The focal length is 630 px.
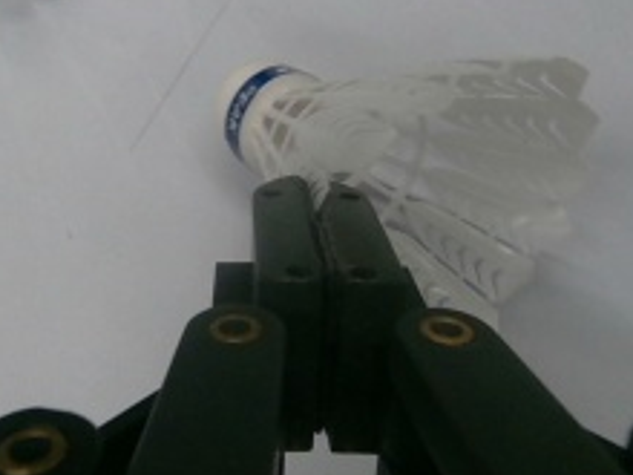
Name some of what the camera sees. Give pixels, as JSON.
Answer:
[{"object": "shuttle", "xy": [424, 136]}]

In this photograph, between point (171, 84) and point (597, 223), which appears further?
point (171, 84)

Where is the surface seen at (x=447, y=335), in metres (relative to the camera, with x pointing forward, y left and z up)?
(0.077, -0.015, -0.012)

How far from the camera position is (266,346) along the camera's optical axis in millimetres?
71

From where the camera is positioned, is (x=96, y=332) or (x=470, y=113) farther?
(x=96, y=332)

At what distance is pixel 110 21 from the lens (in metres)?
0.184

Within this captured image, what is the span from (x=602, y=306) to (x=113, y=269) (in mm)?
115

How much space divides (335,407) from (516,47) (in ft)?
0.387

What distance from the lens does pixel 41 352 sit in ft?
0.506

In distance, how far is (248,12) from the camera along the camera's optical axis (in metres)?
0.178

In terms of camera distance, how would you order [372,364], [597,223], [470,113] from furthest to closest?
[597,223], [470,113], [372,364]

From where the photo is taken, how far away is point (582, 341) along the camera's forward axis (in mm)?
139

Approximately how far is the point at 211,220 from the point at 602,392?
0.314 ft

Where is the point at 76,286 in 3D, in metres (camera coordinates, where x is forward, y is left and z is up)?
(0.158, 0.063, -0.013)

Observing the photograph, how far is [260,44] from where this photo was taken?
17.4 cm

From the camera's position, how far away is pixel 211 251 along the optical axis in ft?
0.513

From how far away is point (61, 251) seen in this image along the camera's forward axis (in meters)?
0.162

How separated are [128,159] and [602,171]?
0.119m
